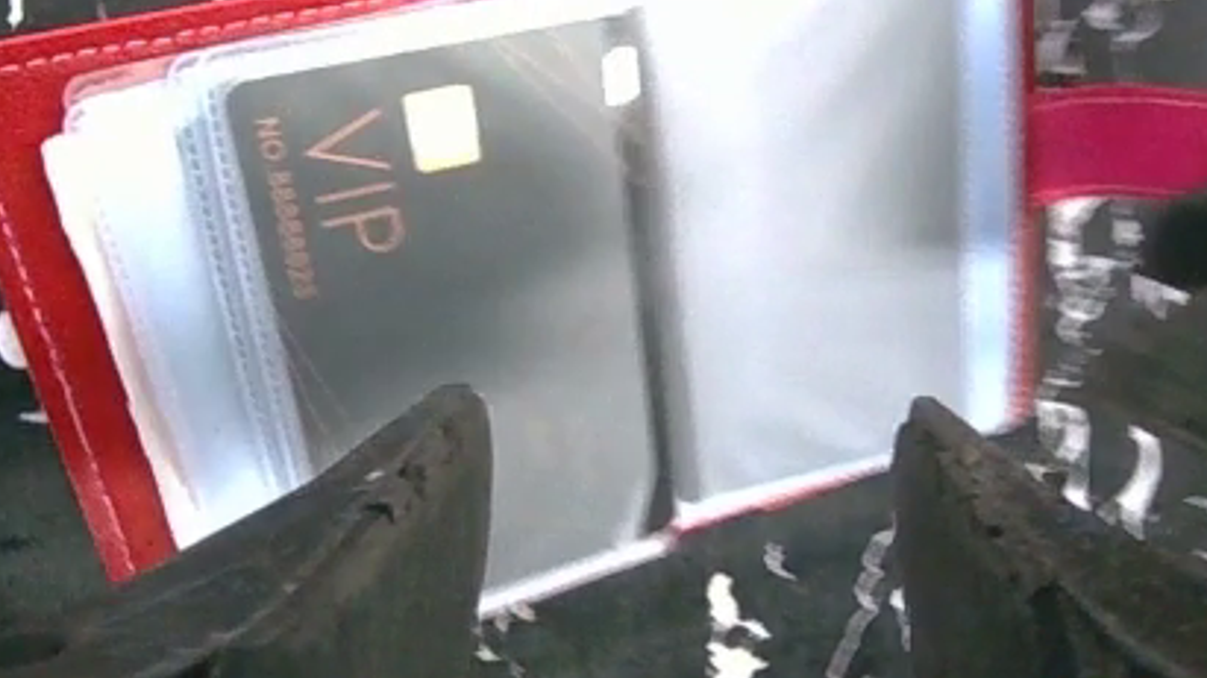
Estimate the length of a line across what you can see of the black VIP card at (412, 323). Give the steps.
Actual span ≈ 5.2 cm
Endpoints: (286, 346), (639, 284)
Apparent span = √((639 − 286)² + (346 − 284)²) = 358 px
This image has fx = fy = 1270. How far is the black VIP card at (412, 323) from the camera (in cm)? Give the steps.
Distance = focal length × actual span / apparent span = 1270 × 5.2 / 358 = 18.4 cm
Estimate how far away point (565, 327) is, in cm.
19.3
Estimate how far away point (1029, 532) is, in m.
0.098
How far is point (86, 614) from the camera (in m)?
0.084
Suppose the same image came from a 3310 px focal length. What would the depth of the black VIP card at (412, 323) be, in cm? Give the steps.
Distance = focal length × actual span / apparent span = 3310 × 5.2 / 358 = 48.1 cm
